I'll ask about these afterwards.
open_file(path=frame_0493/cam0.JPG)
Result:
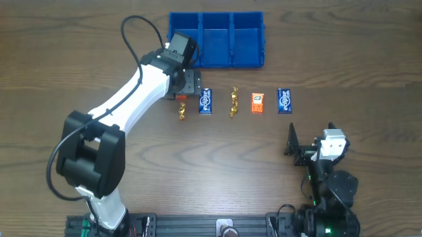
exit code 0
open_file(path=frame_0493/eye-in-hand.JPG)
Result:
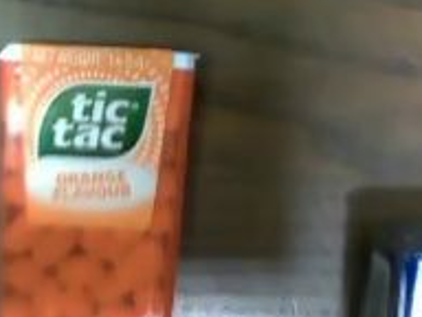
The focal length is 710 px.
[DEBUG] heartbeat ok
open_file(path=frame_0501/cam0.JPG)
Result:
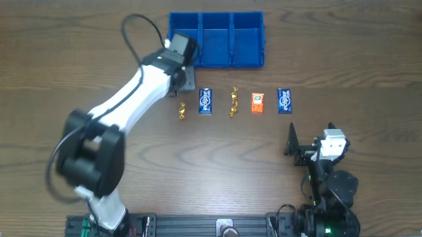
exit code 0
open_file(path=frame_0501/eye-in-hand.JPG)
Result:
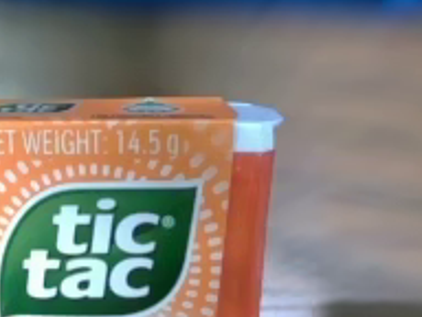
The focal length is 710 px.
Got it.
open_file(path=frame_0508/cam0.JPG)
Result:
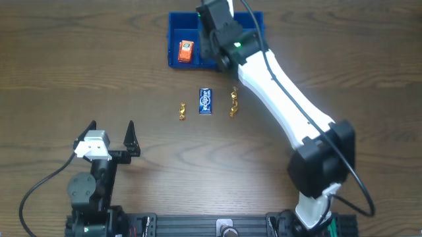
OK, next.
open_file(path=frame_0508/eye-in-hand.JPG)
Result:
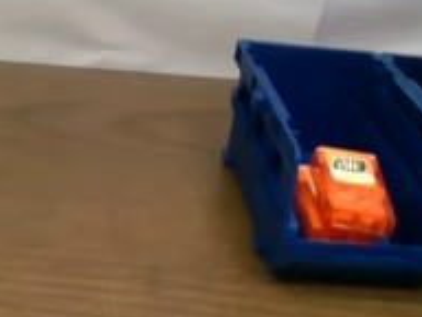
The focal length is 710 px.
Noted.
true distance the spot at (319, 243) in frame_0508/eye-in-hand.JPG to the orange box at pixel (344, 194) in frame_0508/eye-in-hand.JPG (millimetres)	41
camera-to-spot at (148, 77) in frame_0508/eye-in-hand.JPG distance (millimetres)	618
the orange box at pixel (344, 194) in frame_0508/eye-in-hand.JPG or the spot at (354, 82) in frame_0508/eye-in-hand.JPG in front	orange box at pixel (344, 194) in frame_0508/eye-in-hand.JPG
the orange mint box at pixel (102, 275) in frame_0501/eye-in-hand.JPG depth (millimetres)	66
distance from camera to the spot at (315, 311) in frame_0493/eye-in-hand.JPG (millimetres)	164
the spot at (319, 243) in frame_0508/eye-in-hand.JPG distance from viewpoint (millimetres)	382
